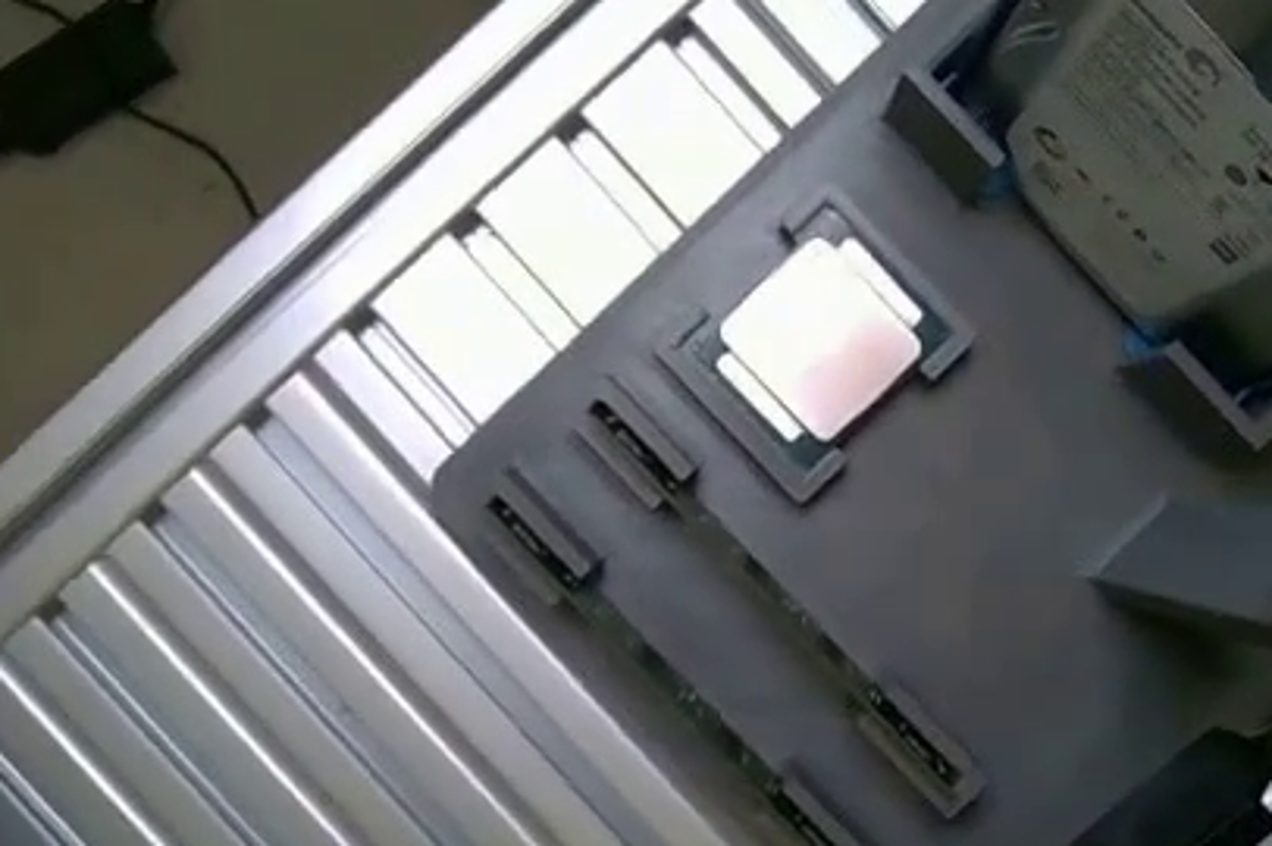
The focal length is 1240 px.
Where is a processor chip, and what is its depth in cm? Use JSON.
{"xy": [822, 333], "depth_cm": 32.0}
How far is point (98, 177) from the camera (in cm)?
119.2
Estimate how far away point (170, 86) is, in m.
1.186
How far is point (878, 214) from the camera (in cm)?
33.2
